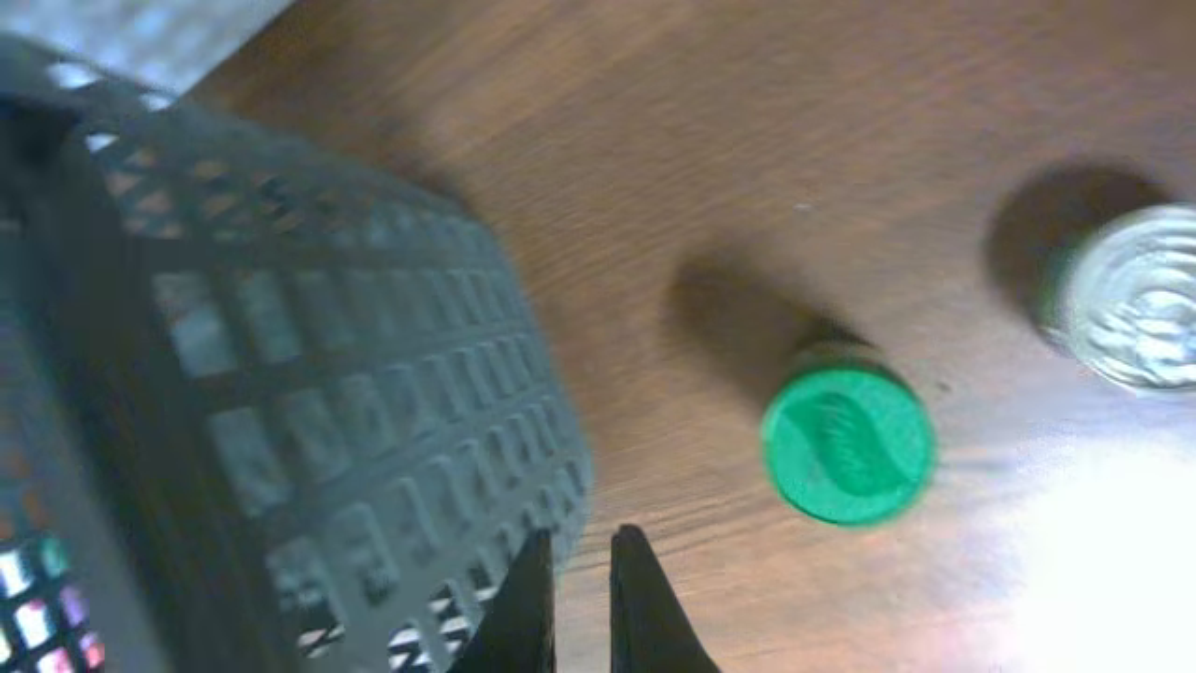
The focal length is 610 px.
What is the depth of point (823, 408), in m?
0.242
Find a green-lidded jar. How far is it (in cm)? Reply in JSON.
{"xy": [849, 430], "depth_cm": 24.0}
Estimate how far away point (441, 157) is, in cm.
38.0
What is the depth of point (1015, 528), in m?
0.299
